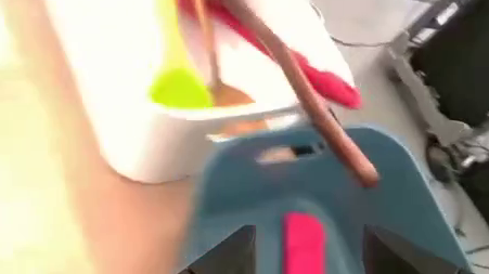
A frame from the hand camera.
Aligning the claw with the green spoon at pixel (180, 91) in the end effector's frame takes 7 cm to the left and 3 cm up.
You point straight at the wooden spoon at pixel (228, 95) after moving 4 cm to the left and 3 cm up.
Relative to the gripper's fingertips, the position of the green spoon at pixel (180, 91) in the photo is higher.
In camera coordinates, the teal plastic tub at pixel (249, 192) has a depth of 21 cm.
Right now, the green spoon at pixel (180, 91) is 14 cm from the gripper tips.
